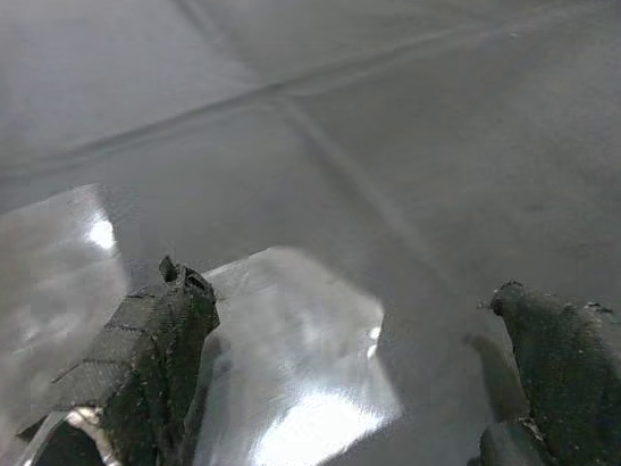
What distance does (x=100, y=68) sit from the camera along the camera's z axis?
0.767 ft

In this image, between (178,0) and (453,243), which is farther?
(178,0)

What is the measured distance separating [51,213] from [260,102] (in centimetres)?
9.9

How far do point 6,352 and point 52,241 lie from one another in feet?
0.151

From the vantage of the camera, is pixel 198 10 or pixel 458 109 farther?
pixel 198 10

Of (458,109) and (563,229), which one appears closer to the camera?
(563,229)

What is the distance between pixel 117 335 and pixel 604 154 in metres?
0.197

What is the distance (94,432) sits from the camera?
60 millimetres

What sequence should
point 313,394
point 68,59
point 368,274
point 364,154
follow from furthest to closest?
point 68,59 → point 364,154 → point 368,274 → point 313,394

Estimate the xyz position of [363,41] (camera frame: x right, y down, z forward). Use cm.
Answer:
(2.8, -10.1, 24.7)

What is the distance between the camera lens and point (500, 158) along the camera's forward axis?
7.41 inches

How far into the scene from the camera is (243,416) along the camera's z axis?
0.378 feet

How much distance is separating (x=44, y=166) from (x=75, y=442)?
0.162 metres

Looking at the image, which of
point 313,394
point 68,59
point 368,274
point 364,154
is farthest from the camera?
point 68,59

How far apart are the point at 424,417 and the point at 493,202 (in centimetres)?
8.9

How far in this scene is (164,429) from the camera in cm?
7.5

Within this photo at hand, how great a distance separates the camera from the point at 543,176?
18.1cm

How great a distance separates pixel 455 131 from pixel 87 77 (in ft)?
0.575

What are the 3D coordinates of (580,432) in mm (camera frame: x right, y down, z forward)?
(43, 32, 71)

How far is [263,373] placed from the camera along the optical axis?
124mm

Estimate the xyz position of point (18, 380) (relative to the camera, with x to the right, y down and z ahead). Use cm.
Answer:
(-7.5, 3.8, 12.1)

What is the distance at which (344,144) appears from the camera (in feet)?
0.642

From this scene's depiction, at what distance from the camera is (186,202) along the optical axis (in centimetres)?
17.7
